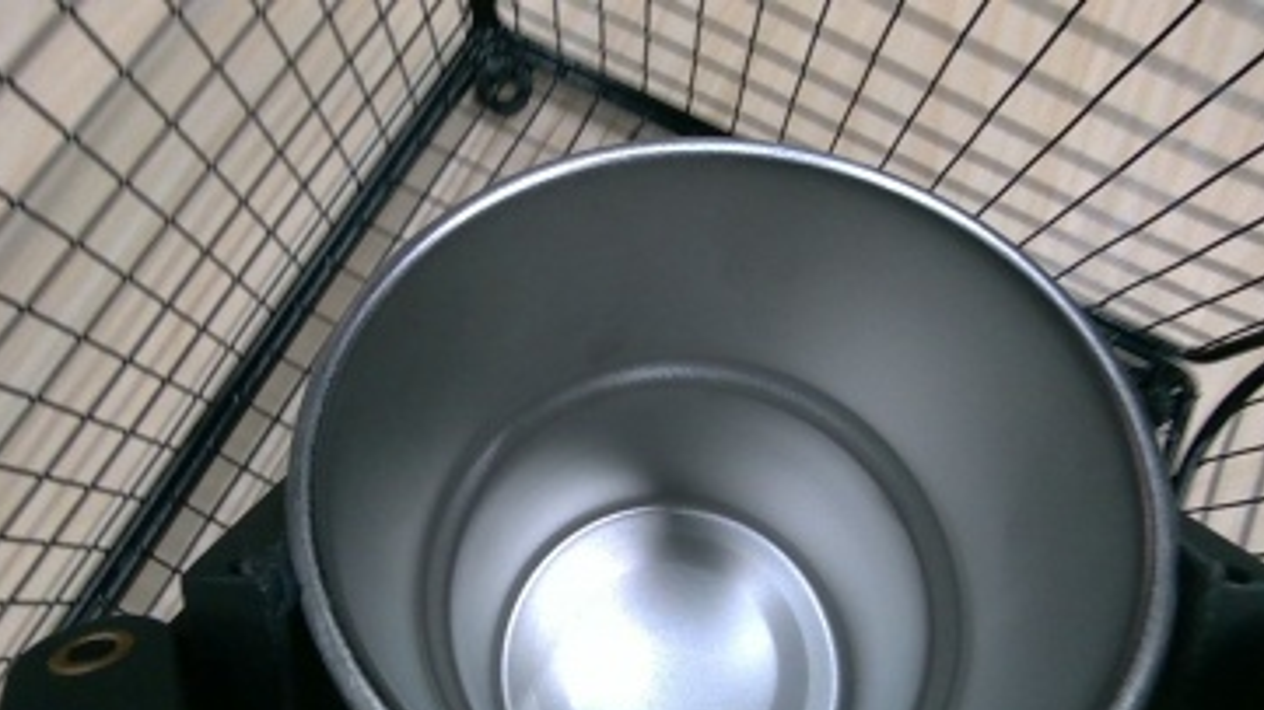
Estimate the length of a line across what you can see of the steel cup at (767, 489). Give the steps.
Physical size ≈ 8.0 cm
Edge pixels: (292, 489), (1164, 489)
Size in pixels = 1164 − 292 = 872 px
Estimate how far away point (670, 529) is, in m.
0.122
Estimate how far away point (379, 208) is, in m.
0.196
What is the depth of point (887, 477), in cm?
10.0
